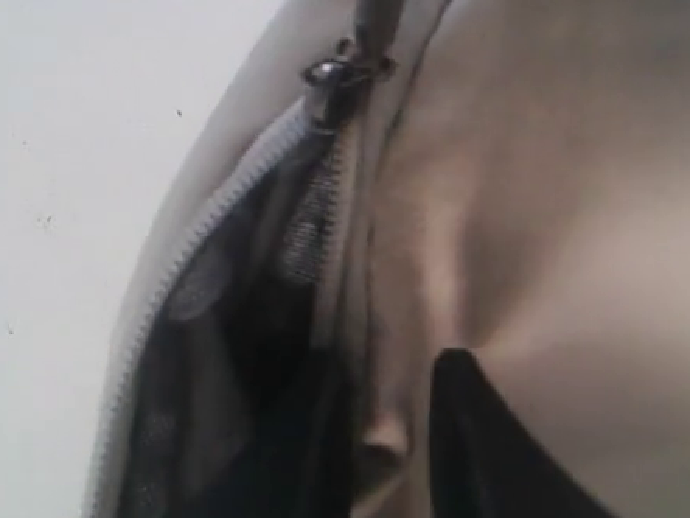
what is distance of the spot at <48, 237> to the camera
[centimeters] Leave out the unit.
34
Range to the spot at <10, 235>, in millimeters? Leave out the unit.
351
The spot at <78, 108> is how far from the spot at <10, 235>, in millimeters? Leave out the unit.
64
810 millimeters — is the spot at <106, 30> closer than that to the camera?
Yep
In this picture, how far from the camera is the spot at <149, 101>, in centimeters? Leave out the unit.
34
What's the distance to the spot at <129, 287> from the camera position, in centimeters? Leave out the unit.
32
